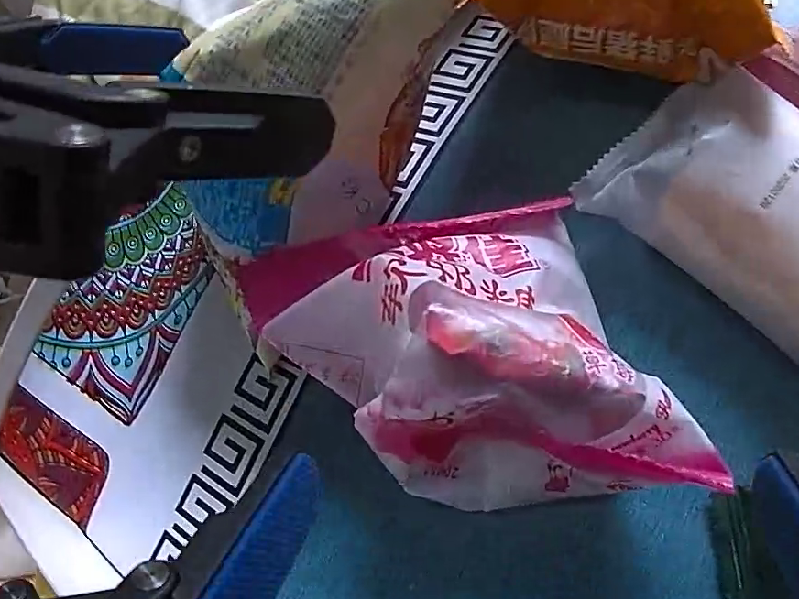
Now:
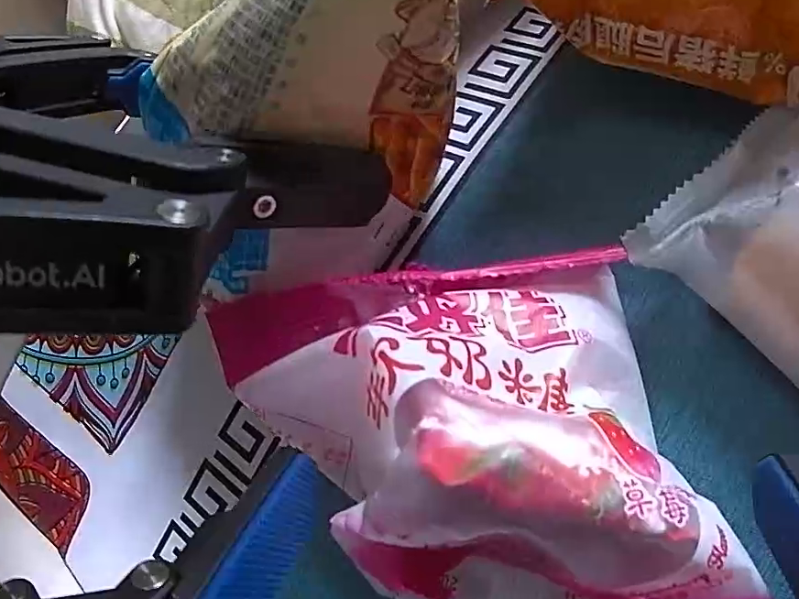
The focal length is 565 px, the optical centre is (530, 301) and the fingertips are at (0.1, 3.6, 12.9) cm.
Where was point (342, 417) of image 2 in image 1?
[357, 335]
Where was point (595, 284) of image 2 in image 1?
[550, 229]
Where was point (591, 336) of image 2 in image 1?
[550, 265]
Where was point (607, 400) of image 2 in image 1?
[566, 311]
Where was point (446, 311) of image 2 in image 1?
[435, 250]
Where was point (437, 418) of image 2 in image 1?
[440, 304]
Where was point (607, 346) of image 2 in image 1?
[563, 275]
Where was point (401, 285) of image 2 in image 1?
[395, 236]
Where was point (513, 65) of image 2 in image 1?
[470, 65]
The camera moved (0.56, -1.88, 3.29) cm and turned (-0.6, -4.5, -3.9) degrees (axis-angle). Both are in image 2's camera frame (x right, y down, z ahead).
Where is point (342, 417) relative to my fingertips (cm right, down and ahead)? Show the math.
In image 1: (357, 335)
Lens distortion: small
Corrected for the turn = (357, 335) rotated by (0.6, 4.5, 3.9) degrees = (403, 318)
Disparity in y = 318 - 417 = -99 px
Pixels from centre = 318 - 301 = 17 px
Depth = (focal length · move down - pixels from centre · move ahead) / disparity = (565 · (-1.88) - 17 · 3.29) / (-99) = (-1062.2 - 55.93) / (-99) = -1118.13 / (-99) = 11.3 cm
Right of the camera ≈ -4.0 cm
Down from the camera ≈ 2.4 cm
From the fingertips = (right, down, depth) - fingertips = (-4.0, 2.4, 11.3) - (0.1, 3.6, 12.9) = (-4.1, -1.2, -1.6) cm
Between the fingers? maybe
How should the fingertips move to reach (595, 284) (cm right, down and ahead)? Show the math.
In image 1: (550, 229)
Lens distortion: small
Corrected for the turn = (550, 229) rotated by (0.6, 4.5, 3.9) degrees = (600, 226)
Disparity in y = 226 - 284 = -58 px
Pixels from centre = 226 - 301 = -75 px
Depth = (focal length · move down - pixels from centre · move ahead) / disparity = (565 · (-1.88) - (-75) · 3.29) / (-58) = (-1062.2 - (-246.75)) / (-58) = -815.45 / (-58) = 14.1 cm
Right of the camera = (x - centre x) · depth / focal length = (595 - 530) · 14.1 / 565 = 1.6 cm
Down from the camera = (y - centre y) · depth / focal length = (284 - 301) · 14.1 / 565 = -0.4 cm
From the fingertips = (right, down, depth) - fingertips = (1.6, -0.4, 14.1) - (0.1, 3.6, 12.9) = (1.5, -4.0, 1.2) cm
Between the fingers? no
